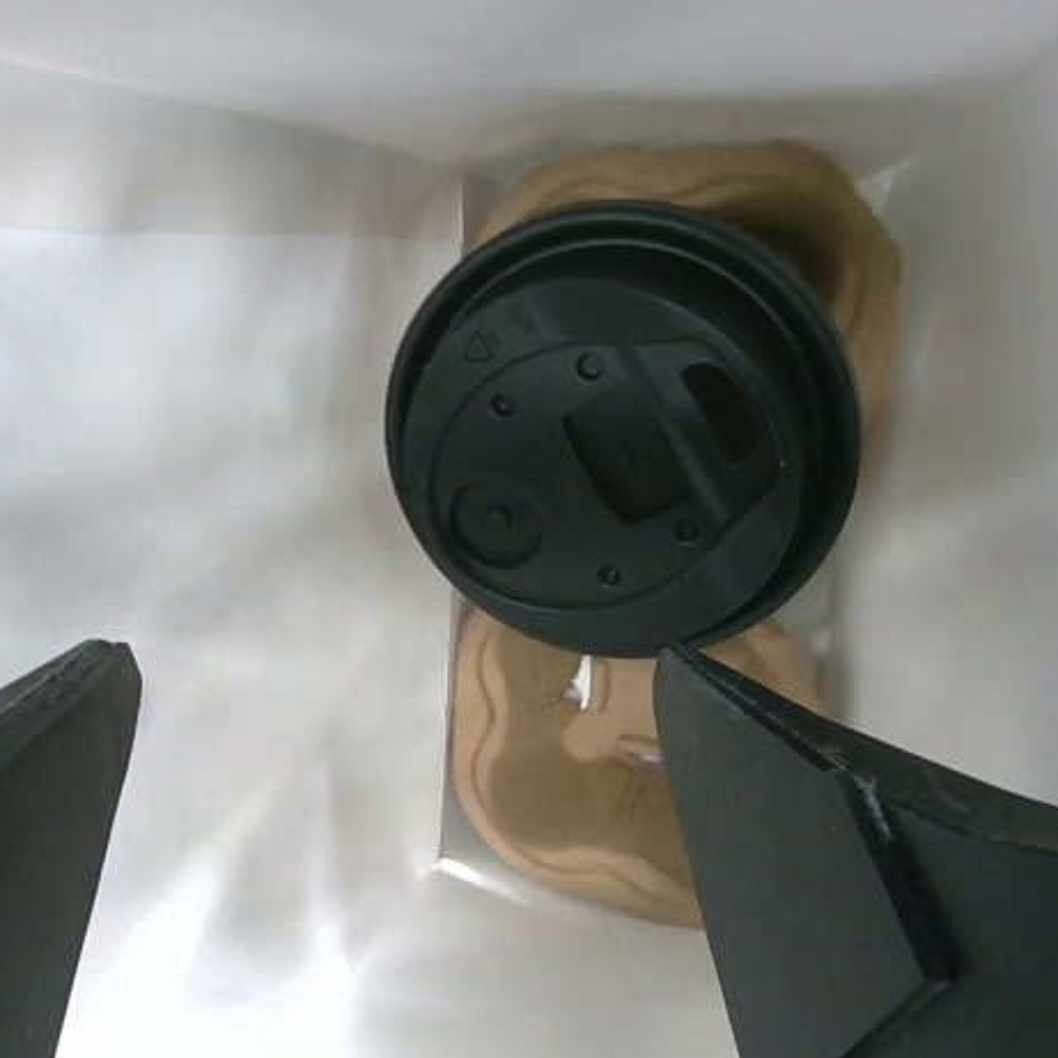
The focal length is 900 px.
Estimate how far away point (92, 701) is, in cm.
12.9
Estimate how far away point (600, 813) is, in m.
0.28
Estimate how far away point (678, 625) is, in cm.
18.0
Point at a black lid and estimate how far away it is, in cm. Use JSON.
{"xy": [625, 446], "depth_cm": 17.0}
